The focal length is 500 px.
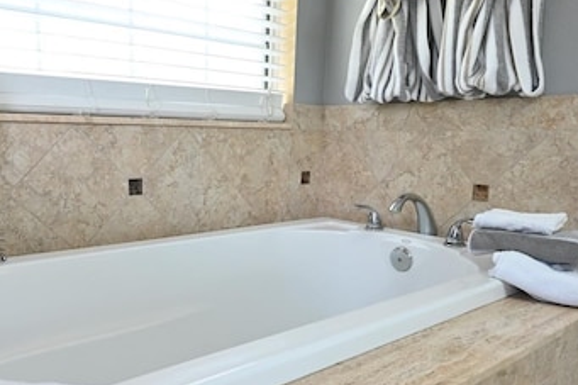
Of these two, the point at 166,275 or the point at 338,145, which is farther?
the point at 338,145

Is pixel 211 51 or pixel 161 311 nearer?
pixel 161 311

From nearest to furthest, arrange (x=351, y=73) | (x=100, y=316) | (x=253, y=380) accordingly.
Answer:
(x=253, y=380)
(x=100, y=316)
(x=351, y=73)

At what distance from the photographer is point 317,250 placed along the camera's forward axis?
78.2 inches

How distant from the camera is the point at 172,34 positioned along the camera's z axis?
179 centimetres

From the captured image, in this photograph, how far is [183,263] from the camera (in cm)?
163

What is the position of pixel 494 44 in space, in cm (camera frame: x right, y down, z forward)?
(62, -45, 167)

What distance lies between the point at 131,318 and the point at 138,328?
39mm

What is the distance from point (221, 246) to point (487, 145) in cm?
98

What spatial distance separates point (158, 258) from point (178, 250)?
8 cm

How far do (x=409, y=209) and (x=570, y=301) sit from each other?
2.85ft

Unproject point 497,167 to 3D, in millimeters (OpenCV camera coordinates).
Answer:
(695, -78, 1802)

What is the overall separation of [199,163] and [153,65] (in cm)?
38

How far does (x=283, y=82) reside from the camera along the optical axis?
2.23 m

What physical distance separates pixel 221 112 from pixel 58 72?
619 millimetres

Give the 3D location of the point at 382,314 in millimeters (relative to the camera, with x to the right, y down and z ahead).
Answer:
(180, 246, 1001)

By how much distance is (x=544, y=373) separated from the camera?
42.1 inches

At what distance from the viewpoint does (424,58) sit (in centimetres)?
186

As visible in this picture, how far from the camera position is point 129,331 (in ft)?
4.83

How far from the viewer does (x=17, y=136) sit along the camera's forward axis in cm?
141

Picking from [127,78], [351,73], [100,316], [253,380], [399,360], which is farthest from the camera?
[351,73]

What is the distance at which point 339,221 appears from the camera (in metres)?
2.21

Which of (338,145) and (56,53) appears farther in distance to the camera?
(338,145)
